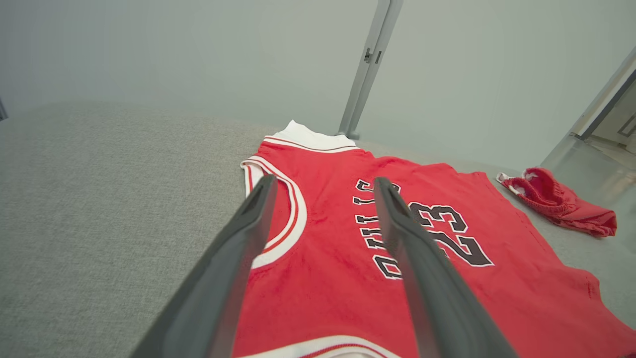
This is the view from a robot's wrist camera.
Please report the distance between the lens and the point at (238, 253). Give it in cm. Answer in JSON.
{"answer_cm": 7}
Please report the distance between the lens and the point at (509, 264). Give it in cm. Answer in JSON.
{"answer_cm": 27}
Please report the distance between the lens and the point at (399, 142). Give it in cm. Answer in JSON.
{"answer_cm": 87}
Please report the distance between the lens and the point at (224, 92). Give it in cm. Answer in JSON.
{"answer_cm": 67}
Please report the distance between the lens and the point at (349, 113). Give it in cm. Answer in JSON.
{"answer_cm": 76}
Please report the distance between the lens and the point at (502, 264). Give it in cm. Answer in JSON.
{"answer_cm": 26}
